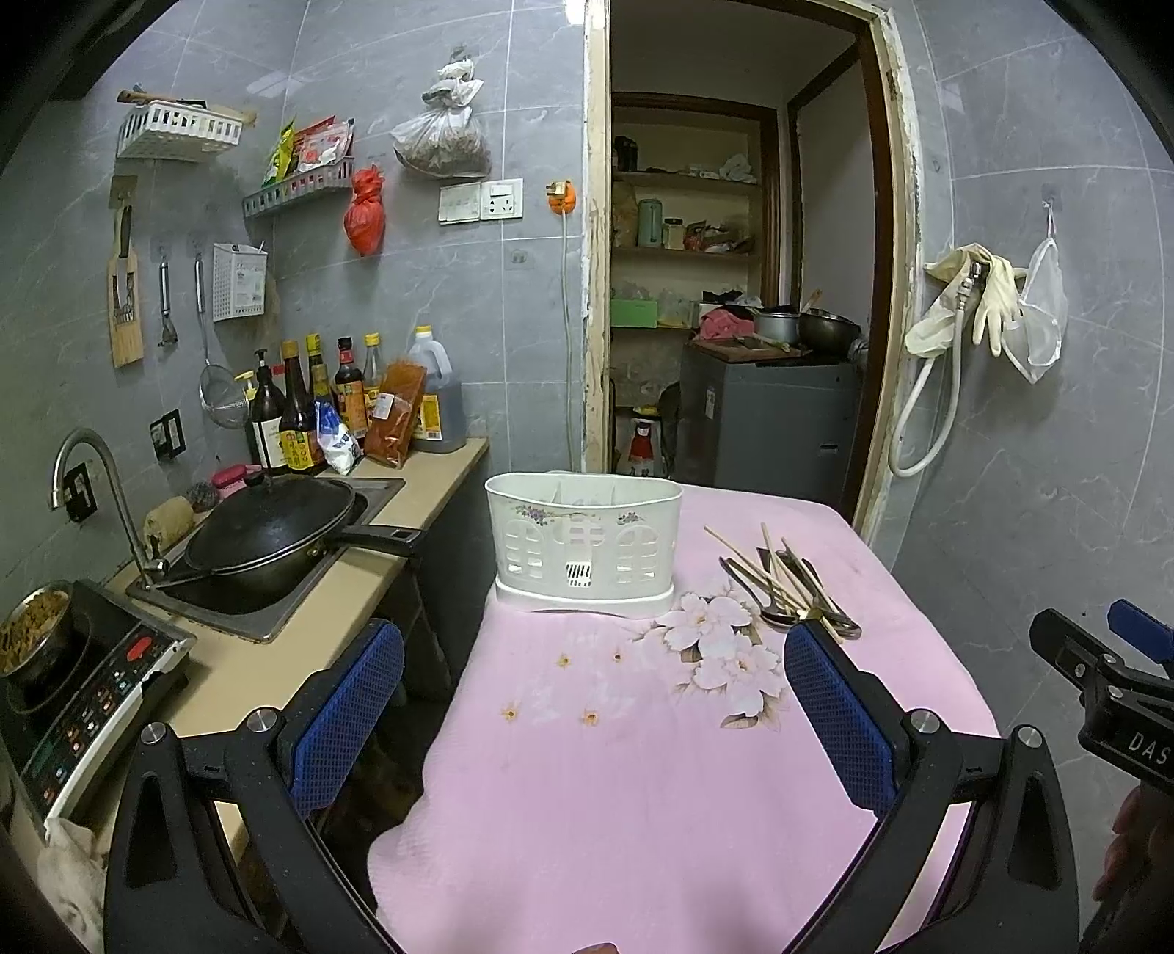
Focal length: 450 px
A person stands in front of the camera, facing it. Which of their hands, right or left, is farther from the black wok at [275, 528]?
Answer: left
Hit the black wok from its right side, as seen in the image: would it move toward the picture's middle?
Answer: no
